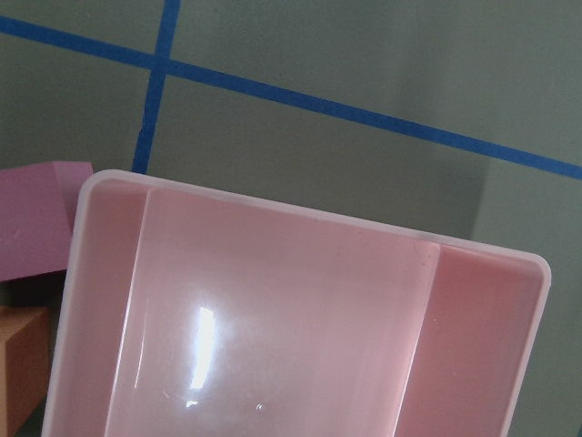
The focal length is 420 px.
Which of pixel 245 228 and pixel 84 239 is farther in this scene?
pixel 245 228

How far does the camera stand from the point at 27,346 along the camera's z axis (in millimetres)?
259

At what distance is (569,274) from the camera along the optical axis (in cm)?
34.4

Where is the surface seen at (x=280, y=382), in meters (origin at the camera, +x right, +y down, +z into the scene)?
(-0.008, 0.124, 0.313)

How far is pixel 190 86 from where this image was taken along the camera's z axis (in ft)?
0.94

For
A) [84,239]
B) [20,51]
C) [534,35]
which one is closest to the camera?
[84,239]

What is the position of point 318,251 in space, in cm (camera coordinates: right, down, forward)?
(2.0, 2.5, 30.5)

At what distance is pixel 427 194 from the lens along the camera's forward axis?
318 mm

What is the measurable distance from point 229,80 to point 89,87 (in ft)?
0.30

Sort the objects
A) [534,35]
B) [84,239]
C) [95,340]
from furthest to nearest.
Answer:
[534,35], [95,340], [84,239]

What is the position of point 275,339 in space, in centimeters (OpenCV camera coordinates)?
(-1.2, 9.0, 30.9)

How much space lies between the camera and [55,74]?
27.3 centimetres

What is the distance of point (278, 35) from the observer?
28.9 centimetres

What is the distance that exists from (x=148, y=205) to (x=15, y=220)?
0.262ft

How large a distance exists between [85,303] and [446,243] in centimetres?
18.6

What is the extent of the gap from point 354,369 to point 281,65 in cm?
23.0

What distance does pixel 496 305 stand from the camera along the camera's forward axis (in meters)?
0.26

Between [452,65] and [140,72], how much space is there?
221 mm

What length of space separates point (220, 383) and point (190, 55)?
0.764ft

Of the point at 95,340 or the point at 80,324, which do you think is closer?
the point at 80,324

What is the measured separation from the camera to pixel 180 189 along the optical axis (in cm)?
19.1

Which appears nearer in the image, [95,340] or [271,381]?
[95,340]

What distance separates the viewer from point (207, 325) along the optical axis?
0.987 ft
